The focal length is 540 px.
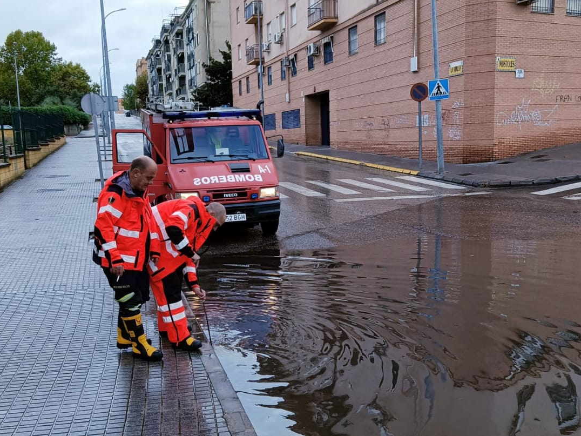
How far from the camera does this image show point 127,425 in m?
3.33

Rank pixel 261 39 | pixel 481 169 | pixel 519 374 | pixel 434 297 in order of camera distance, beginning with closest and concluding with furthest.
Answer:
pixel 519 374, pixel 434 297, pixel 481 169, pixel 261 39

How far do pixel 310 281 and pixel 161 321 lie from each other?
2.38m

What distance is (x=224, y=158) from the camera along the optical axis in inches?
359

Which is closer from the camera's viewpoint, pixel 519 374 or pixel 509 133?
pixel 519 374

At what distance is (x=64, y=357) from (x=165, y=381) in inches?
40.6

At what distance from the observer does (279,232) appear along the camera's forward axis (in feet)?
31.5

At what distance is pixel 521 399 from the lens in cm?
368

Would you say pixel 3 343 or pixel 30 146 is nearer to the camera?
pixel 3 343

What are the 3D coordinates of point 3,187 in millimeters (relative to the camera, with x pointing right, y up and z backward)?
(-8184, 874, -14790)

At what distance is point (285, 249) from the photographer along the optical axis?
27.4 feet

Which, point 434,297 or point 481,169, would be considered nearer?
point 434,297

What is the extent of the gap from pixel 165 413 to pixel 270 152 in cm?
680

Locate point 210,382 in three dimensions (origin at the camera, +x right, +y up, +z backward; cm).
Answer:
(-58, -118, -388)

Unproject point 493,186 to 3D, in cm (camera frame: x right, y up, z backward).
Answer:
(521, 82, -1423)

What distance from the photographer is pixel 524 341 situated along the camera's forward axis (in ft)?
15.1

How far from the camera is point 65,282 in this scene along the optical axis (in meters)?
6.48

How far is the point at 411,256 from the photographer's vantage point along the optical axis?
767 centimetres

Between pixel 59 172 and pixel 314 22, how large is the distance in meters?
15.5

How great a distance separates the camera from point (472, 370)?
4107 mm

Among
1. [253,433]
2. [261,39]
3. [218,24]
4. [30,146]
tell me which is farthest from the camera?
[218,24]

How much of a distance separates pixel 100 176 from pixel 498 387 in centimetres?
1405

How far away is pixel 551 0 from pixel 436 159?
21.1ft
